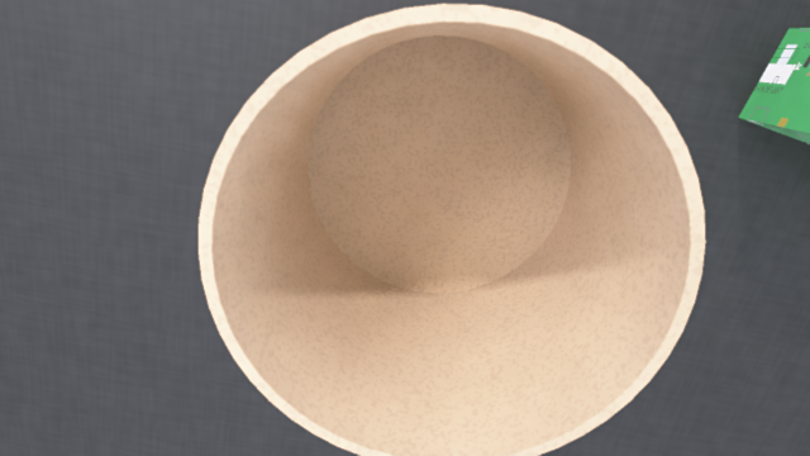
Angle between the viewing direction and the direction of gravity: 20°
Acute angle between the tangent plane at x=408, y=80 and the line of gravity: 90°
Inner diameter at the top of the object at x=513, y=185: 16.1cm
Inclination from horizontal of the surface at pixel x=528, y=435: 90°
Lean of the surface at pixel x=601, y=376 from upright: 0°
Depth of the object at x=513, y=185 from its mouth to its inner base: 14.4cm
